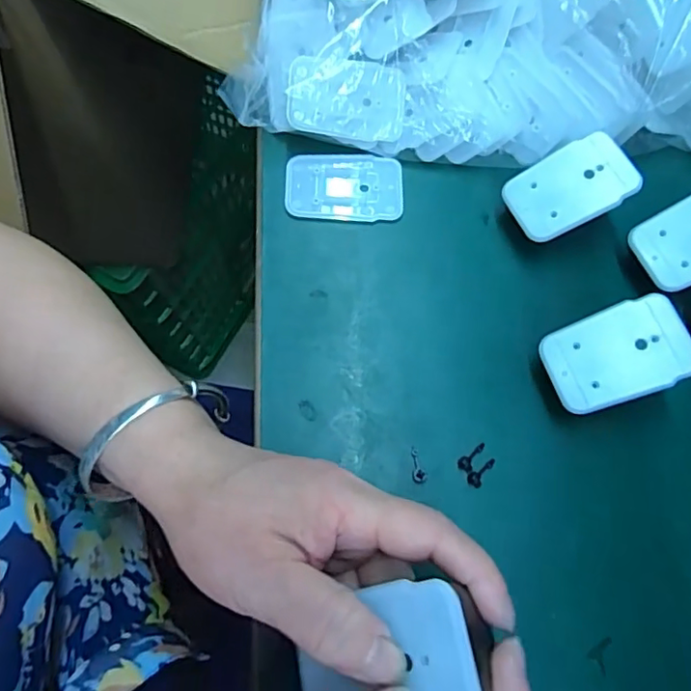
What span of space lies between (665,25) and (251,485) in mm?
332

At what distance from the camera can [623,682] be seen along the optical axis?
0.884ft

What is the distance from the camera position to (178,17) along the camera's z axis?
357 millimetres

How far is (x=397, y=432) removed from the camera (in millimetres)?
296

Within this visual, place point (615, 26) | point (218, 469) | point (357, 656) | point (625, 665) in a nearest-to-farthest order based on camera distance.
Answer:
point (357, 656) → point (218, 469) → point (625, 665) → point (615, 26)

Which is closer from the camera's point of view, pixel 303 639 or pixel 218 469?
pixel 303 639

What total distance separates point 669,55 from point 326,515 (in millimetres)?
319

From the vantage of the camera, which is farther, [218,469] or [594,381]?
[594,381]

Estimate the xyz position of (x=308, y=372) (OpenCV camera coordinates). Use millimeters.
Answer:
(-19, 12, 306)

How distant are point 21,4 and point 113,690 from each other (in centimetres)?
37.1

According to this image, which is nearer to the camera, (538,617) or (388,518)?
(388,518)

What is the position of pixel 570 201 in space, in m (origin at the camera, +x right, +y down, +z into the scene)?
(0.128, -0.082, 0.303)

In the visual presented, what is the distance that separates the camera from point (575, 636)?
0.897 ft

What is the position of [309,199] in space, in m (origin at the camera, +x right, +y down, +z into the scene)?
(-0.021, -0.089, 0.331)

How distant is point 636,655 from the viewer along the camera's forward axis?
0.272 m

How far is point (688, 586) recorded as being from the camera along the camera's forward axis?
0.281 m

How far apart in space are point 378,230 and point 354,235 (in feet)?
0.049

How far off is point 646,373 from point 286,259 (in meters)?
0.199

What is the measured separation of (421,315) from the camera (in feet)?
1.035

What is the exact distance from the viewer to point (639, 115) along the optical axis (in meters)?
0.321

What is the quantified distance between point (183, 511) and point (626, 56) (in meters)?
0.343

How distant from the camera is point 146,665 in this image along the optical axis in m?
0.280

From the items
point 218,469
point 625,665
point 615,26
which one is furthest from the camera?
point 615,26
